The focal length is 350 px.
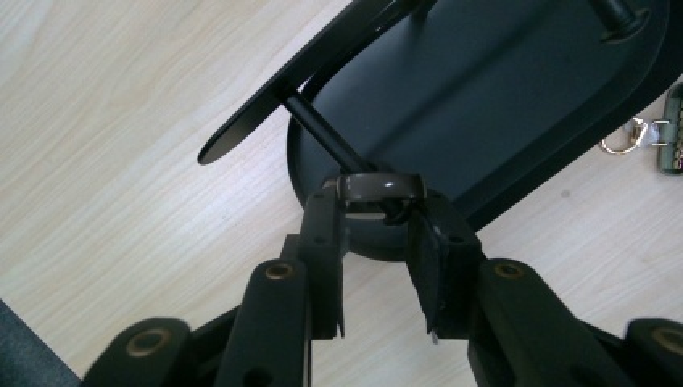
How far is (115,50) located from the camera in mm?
254

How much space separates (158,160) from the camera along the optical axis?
0.264 m

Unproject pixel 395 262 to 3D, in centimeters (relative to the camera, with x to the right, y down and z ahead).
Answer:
(3.9, 5.0, 25.5)

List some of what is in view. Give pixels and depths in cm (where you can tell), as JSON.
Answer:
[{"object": "dark ring", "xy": [379, 186]}, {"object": "tray", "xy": [562, 121], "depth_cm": 25.2}]

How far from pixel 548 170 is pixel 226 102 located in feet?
0.783

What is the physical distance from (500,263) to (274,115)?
8.41 inches

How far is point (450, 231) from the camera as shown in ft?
0.268

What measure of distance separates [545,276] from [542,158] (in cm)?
9.3

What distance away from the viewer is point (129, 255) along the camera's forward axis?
0.275m

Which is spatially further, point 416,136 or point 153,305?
point 153,305

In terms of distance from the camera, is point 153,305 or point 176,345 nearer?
point 176,345

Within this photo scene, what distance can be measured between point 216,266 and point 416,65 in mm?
214

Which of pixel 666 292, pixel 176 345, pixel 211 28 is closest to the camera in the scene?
pixel 176 345

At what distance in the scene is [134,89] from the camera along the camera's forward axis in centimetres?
25.7

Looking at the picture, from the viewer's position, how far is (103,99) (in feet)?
0.849

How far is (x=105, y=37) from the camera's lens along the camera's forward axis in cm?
25.2

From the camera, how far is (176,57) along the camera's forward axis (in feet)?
0.831

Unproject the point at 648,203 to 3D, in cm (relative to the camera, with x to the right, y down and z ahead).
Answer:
(23.1, 0.8, 26.1)
